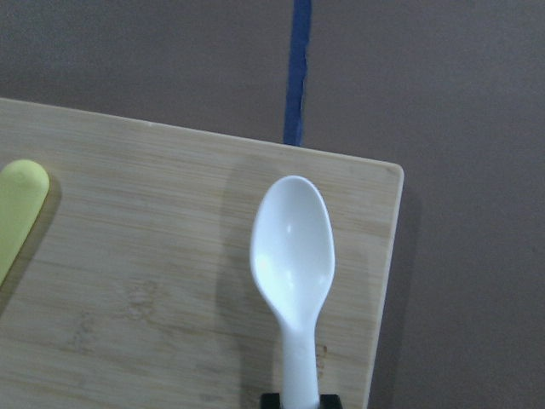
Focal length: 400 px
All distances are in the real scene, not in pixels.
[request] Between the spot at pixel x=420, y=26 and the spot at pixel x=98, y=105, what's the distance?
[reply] I get 175 mm.
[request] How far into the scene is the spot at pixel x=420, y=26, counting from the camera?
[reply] 207 mm.
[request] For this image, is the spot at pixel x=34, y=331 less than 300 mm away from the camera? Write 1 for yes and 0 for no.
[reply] 1
